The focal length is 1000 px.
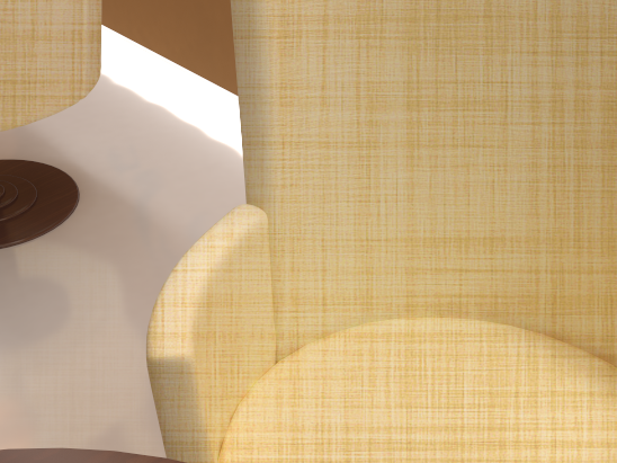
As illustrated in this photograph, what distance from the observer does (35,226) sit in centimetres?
249

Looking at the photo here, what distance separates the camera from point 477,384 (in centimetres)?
130

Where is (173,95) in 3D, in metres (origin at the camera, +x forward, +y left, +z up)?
(3.21, 0.44, 0.44)

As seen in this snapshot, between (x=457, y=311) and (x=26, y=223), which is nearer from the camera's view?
(x=457, y=311)

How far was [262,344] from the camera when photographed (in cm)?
130

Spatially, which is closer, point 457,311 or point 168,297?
point 168,297

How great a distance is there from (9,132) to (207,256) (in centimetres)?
199

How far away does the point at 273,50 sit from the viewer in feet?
3.88

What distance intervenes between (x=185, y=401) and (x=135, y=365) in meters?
1.04

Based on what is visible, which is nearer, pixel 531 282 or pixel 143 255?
pixel 531 282

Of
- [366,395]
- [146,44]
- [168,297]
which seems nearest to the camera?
[168,297]

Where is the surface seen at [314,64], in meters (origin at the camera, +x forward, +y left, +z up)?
(1.23, -0.01, 0.21)

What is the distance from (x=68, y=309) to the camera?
221 centimetres

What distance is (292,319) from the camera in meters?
1.35

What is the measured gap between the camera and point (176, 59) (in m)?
3.16

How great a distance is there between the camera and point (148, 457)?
881 millimetres

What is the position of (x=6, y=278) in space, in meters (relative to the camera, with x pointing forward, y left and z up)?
(2.31, 0.71, -0.11)

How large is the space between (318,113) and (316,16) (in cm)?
12

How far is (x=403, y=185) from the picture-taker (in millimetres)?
1343

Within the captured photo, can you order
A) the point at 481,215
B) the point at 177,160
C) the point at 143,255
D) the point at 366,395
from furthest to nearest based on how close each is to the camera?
1. the point at 177,160
2. the point at 143,255
3. the point at 481,215
4. the point at 366,395

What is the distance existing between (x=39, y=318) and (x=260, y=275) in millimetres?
1065

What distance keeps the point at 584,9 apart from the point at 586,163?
0.64ft

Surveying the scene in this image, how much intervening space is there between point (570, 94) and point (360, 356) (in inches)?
17.1
